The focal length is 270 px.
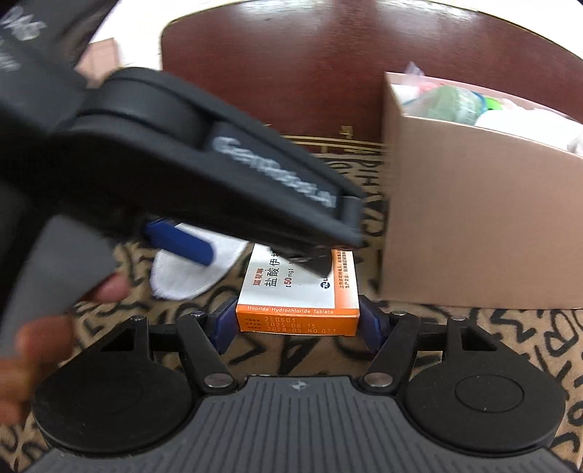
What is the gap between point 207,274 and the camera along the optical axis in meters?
0.181

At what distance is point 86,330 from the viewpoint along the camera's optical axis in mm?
136

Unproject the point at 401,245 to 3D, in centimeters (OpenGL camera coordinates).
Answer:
(5.3, -0.5, -13.6)

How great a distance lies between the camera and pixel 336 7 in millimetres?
258

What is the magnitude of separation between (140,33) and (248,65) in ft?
0.830

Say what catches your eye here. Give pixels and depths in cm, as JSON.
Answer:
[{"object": "cardboard box", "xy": [481, 226], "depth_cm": 11.4}, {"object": "tablet box", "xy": [297, 318], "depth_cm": 11.0}]

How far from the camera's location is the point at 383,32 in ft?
0.867

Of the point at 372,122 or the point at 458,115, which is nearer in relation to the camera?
the point at 458,115

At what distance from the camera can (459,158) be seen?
0.322 feet

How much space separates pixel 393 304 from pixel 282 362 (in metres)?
0.078

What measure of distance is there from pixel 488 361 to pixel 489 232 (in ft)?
0.275

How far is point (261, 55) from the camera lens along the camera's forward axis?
0.322 m

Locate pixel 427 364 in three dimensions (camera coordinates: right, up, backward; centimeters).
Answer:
(6.7, -6.7, -12.1)

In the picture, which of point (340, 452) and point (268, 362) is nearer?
point (340, 452)

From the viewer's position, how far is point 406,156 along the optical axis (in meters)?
0.106

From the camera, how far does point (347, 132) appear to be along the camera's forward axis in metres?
0.360

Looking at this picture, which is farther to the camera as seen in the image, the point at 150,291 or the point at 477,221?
the point at 150,291

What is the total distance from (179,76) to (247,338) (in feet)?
1.406
